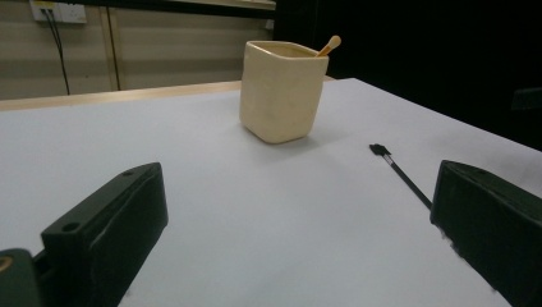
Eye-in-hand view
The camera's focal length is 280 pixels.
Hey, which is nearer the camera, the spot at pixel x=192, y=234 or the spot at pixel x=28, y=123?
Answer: spot at pixel x=192, y=234
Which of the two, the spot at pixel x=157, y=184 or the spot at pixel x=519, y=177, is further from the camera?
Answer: spot at pixel x=519, y=177
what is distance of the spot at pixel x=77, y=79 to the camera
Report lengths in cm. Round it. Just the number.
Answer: 125
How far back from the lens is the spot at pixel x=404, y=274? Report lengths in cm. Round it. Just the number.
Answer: 21
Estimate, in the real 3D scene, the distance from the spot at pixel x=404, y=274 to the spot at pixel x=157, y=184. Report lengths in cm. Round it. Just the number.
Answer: 21
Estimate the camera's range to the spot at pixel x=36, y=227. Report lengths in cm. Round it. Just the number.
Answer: 20
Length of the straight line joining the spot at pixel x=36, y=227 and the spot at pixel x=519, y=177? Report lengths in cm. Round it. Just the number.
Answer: 54
